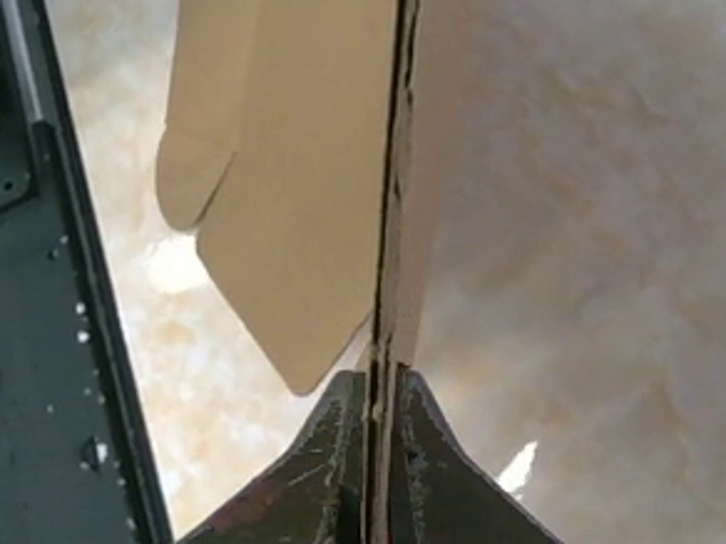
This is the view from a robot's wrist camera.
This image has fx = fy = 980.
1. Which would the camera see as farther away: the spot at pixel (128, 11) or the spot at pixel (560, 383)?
spot at pixel (128, 11)
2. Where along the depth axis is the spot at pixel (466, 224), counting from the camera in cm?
49.5
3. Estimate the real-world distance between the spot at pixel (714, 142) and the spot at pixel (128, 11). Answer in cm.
35.7
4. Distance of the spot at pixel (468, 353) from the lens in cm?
48.0
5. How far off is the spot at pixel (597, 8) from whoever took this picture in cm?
49.8
